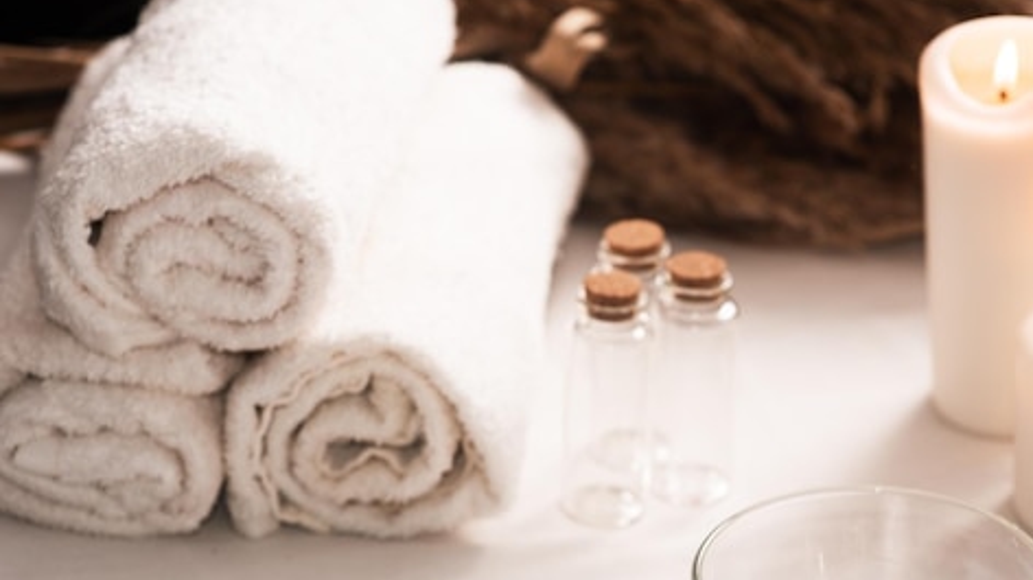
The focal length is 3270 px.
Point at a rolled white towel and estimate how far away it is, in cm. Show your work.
Position in the image: (419, 331)
Edges: (318, 528), (541, 95)
Size in the image = √((541 − 318)² + (528 − 95)²) = 487 px
Physical size ≈ 16.5 cm
Depth = focal length × physical size ÷ size in the image = 3270 × 16.5 ÷ 487 = 110.8 cm
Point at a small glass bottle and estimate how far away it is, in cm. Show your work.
Position in the image: (607, 403)
Edges: (602, 526), (613, 270)
Size in the image = √((613 − 602)² + (526 − 270)²) = 256 px
Physical size ≈ 9.0 cm
Depth = focal length × physical size ÷ size in the image = 3270 × 9.0 ÷ 256 = 115.0 cm
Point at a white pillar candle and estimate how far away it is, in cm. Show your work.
Position in the image: (999, 200)
Edges: (977, 432), (1020, 16)
Size in the image = √((1020 − 977)² + (432 − 16)²) = 418 px
Physical size ≈ 14.8 cm
Depth = focal length × physical size ÷ size in the image = 3270 × 14.8 ÷ 418 = 115.8 cm
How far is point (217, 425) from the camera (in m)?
1.10
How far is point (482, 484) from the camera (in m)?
1.10
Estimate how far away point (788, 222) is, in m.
1.29
